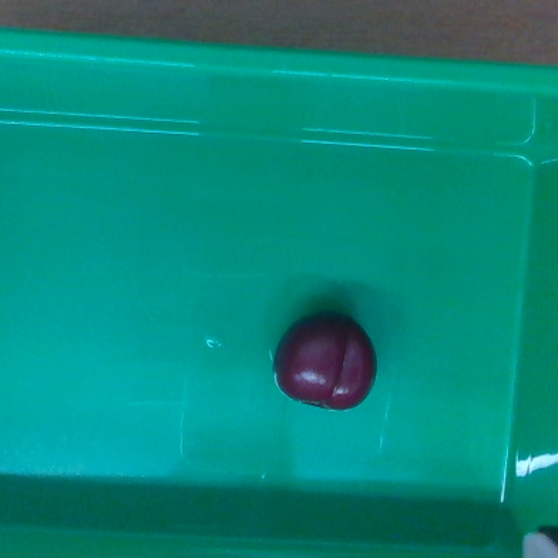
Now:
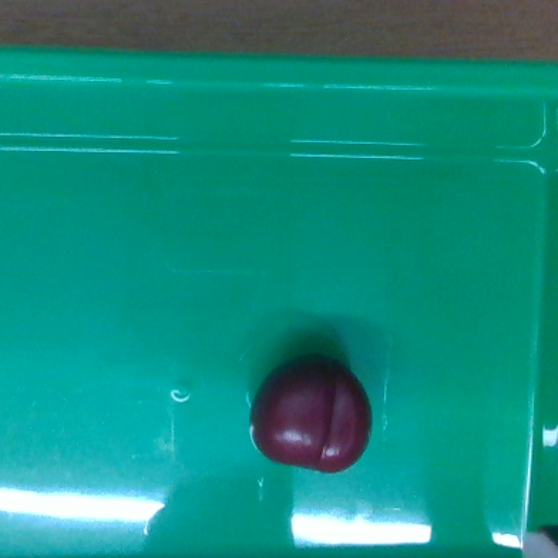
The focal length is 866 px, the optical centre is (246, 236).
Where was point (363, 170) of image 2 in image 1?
[377, 157]
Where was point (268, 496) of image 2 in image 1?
[284, 432]
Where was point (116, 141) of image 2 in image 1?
[168, 124]
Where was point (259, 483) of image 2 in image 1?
[277, 421]
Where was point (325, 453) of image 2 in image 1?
[336, 391]
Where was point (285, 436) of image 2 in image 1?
[303, 376]
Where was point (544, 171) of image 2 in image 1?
[532, 164]
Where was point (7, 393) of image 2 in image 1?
[66, 335]
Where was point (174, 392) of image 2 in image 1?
[209, 341]
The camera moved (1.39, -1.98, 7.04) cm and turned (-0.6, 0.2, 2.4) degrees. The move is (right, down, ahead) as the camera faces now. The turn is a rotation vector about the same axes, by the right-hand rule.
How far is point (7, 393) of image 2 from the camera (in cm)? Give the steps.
Match in image 1: (66, 335)
Lens distortion: small
Corrected for the turn = (66, 335) rotated by (0.6, -0.2, -2.4) degrees = (67, 333)
Parallax in x = 67 - 7 = 60 px
Pixels from centre = 67 - 246 = -179 px
Depth = (focal length * move right - pixels from centre * move ahead) / parallax = (866 * 1.39 - (-179) * 7.04) / 60 = (1203.74 - (-1260.16)) / 60 = 2463.9 / 60 = 41.1 cm
